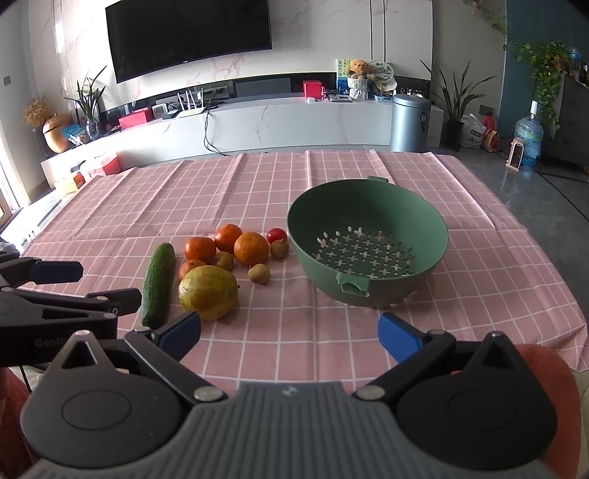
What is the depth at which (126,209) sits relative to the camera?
53.4cm

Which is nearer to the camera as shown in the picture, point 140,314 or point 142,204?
point 140,314

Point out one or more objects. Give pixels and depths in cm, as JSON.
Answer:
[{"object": "empty green colander bowl", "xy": [368, 250], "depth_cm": 39.1}, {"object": "small red fruit", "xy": [276, 234], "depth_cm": 39.8}, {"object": "green cucumber", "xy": [159, 284], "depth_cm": 32.2}, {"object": "large yellow-green fruit", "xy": [207, 292], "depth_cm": 28.1}]

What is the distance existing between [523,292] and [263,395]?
0.426m

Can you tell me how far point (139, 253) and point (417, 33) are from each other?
2184 mm

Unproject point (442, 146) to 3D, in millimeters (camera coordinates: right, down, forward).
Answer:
(1152, -781, 1762)

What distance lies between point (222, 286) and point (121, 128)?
2.198 meters

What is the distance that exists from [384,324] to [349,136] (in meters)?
1.835

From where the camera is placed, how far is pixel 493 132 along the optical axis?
1642 millimetres

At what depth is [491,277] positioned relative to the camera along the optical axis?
327 mm

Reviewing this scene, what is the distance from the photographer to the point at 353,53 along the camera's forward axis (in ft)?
5.080

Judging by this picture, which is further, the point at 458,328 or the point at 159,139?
the point at 159,139

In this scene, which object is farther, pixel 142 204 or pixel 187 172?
pixel 187 172

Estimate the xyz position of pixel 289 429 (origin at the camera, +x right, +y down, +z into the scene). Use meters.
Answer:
(0.000, 0.035, 0.045)

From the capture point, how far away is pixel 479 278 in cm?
32.8

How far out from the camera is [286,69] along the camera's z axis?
1.644 m

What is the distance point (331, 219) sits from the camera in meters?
0.405

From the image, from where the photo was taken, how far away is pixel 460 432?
0.129 ft
